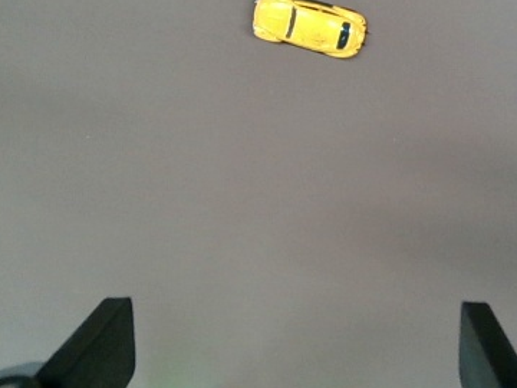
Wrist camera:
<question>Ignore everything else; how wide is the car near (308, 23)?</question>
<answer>4.5 cm.</answer>
